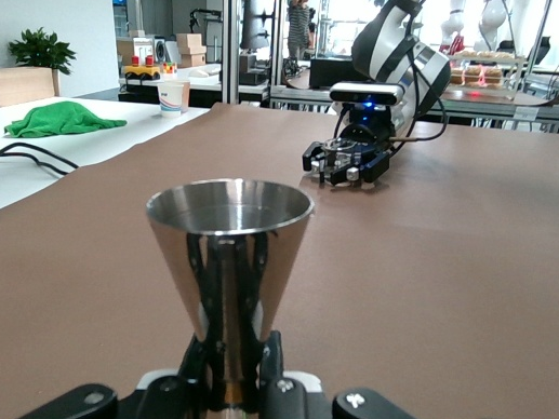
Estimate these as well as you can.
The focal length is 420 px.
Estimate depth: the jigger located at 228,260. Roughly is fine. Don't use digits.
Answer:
Eleven centimetres.
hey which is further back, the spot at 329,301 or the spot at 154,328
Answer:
The spot at 329,301.
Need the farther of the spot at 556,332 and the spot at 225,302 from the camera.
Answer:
The spot at 556,332.
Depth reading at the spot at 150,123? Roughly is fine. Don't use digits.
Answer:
One hundred three centimetres.
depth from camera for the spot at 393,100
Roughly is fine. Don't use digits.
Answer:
Sixty-one centimetres.
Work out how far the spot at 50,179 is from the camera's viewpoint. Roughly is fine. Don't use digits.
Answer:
Sixty-three centimetres.
